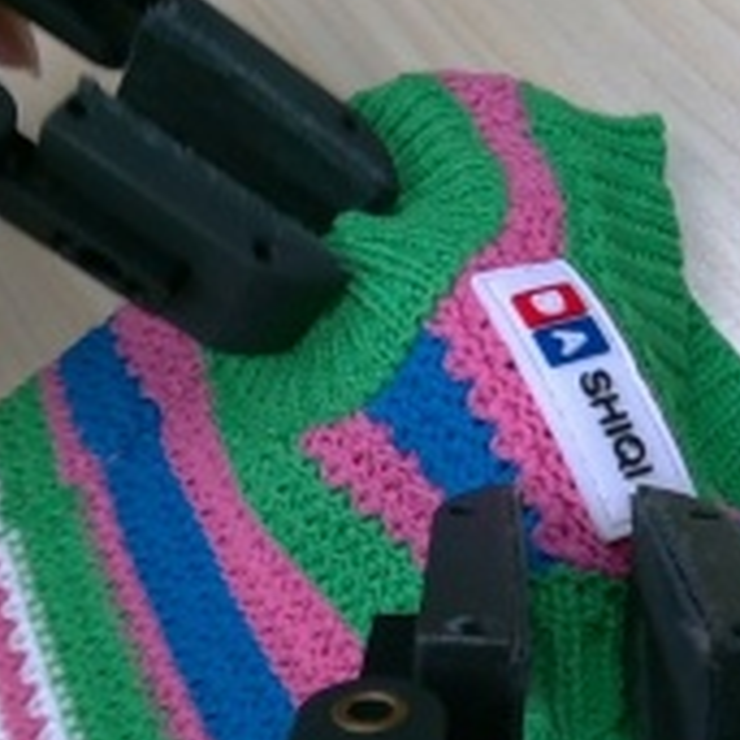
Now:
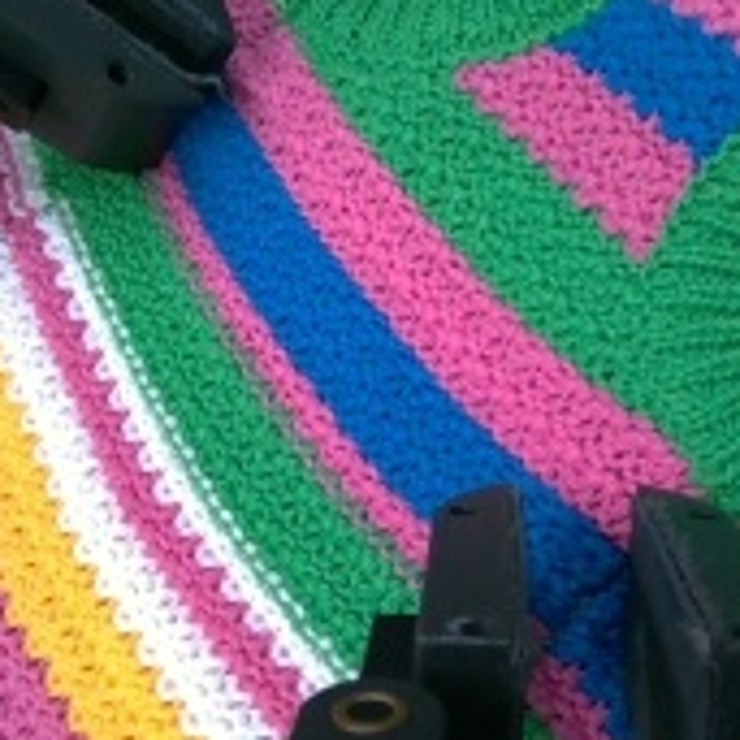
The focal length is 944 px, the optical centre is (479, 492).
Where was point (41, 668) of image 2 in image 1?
out of view
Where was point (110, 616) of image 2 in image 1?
out of view
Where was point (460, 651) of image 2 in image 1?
on the gripper
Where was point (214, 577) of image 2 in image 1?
out of view
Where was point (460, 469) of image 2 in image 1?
out of view
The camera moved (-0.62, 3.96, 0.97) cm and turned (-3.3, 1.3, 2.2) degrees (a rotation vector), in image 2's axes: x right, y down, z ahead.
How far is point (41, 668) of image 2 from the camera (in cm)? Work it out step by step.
In image 1: out of view, so can't triangulate
Estimated depth ≈ 11.3 cm
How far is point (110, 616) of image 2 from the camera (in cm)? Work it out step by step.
In image 1: out of view, so can't triangulate
Estimated depth ≈ 11.2 cm
